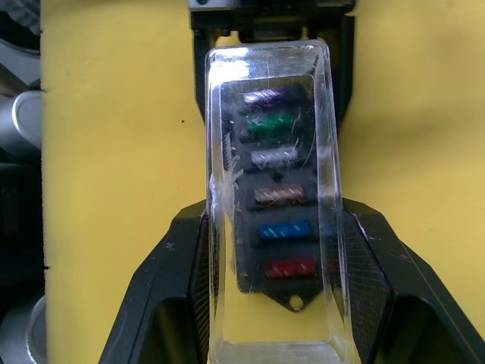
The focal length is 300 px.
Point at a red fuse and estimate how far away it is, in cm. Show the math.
Location: (276, 269)
Opposite edges: (264, 270), (315, 266)
Size in pixels = √((315 − 264)² + (270 − 266)²) = 51 px
Actual size ≈ 1.5 cm
Distance = focal length × actual size ÷ size in pixels = 300 × 1.5 ÷ 51 = 8.8 cm
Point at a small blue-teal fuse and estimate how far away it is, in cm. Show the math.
Location: (293, 229)
Opposite edges: (259, 231), (310, 228)
Size in pixels = √((310 − 259)² + (231 − 228)²) = 51 px
Actual size ≈ 1.5 cm
Distance = focal length × actual size ÷ size in pixels = 300 × 1.5 ÷ 51 = 8.8 cm
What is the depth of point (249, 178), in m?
0.094
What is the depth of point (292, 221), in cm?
9.1
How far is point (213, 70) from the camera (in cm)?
10.3
